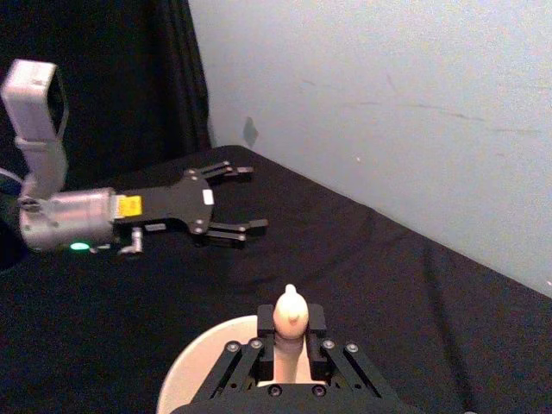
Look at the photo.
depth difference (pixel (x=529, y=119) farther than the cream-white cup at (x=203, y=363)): 6.3 centimeters
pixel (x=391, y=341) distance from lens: 33.9 centimeters
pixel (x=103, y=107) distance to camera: 82.8 centimeters
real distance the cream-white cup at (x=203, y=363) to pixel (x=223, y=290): 15.1 centimeters
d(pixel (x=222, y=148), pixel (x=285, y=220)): 37.4 centimeters
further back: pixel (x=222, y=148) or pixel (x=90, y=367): pixel (x=222, y=148)
